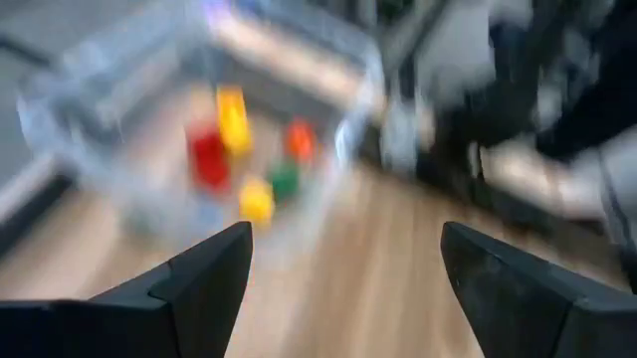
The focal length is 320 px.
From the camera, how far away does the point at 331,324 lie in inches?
12.26

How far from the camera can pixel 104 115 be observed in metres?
0.348

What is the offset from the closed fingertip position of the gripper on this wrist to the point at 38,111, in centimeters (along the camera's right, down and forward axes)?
(-16.6, -5.8, 6.6)

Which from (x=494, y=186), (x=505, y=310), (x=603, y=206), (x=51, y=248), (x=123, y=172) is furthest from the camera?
(x=603, y=206)

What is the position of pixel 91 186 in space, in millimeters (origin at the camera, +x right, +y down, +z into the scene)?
(-223, 5, 310)

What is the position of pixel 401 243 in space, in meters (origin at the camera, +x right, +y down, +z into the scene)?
(0.098, 0.074, 0.389)

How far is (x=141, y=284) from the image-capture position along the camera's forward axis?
2.47 inches

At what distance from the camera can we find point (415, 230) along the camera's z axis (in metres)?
0.408

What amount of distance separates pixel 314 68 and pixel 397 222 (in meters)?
0.271

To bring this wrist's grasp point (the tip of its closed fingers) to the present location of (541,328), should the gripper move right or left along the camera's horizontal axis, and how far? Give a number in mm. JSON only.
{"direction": "right", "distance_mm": 35}

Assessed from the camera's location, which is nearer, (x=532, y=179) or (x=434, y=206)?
(x=434, y=206)

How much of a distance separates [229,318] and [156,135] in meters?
0.332

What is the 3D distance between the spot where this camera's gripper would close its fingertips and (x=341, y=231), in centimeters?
26.7

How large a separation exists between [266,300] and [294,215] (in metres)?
0.099

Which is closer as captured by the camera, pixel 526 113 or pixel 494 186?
pixel 526 113

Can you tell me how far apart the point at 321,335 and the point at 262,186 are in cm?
16.9

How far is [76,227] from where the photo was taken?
0.942 ft

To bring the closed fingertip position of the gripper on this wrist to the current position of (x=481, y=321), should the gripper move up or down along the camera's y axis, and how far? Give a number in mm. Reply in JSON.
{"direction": "down", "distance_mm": 18}

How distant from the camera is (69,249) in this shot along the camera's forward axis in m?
0.276

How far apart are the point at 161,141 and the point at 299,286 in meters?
0.221

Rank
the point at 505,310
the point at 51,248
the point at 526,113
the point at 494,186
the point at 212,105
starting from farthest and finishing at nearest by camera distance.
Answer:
the point at 494,186, the point at 212,105, the point at 526,113, the point at 51,248, the point at 505,310

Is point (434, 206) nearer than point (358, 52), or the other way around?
point (358, 52)

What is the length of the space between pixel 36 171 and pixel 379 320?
35.7 centimetres

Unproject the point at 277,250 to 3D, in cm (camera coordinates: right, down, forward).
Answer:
(-4.5, 7.1, 33.6)

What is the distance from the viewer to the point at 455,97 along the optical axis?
405 mm

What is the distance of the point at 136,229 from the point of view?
0.302m

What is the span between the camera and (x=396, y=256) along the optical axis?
14.84 inches
